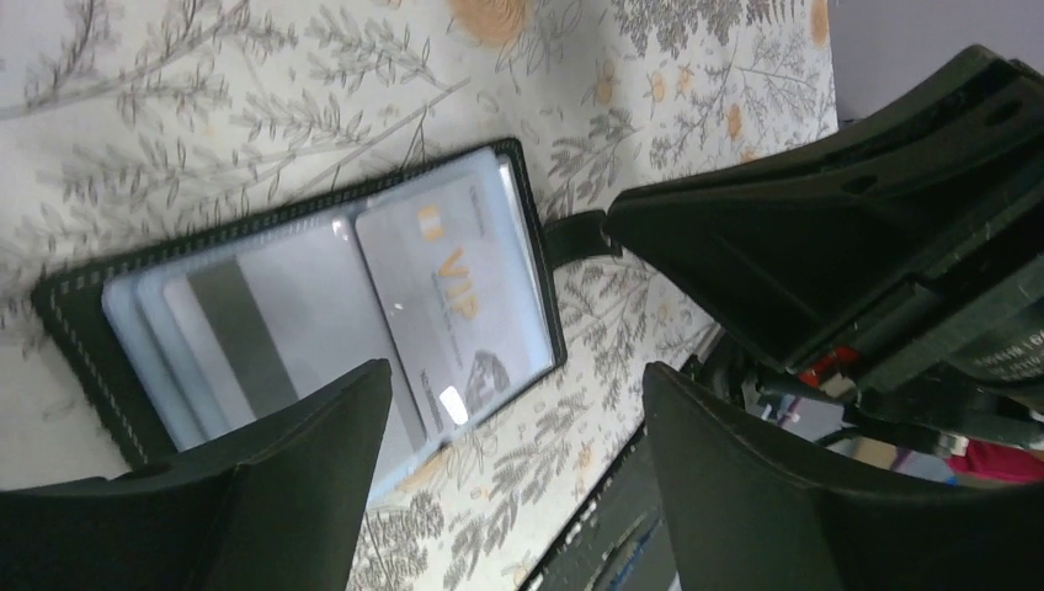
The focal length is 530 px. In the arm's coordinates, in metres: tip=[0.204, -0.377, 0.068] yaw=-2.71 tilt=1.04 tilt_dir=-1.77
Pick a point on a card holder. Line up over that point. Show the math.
Card holder: pixel (67, 294)
Going straight down, the gripper lands at: (417, 344)
Gap right in the picture: about -0.091 m
Gap up in the picture: about 0.022 m
Picture right, in the arm's axes = (cos(yaw), sin(yaw)) = (cos(-2.71), sin(-2.71)) = (-0.908, -0.418)
Picture up, in the arm's axes = (-sin(yaw), cos(yaw)) = (0.418, -0.908)
Move = gap right * picture right + gap up * picture up = -0.091 * (-0.908, -0.418) + 0.022 * (0.418, -0.908) = (0.092, 0.018) m
Goal = tip + move = (0.204, -0.377) + (0.092, 0.018) = (0.296, -0.359) m
Length of the move = sqrt(0.092^2 + 0.018^2) = 0.094 m
Lined up to begin with (within 0.02 m)? 0.094 >= 0.02, so no
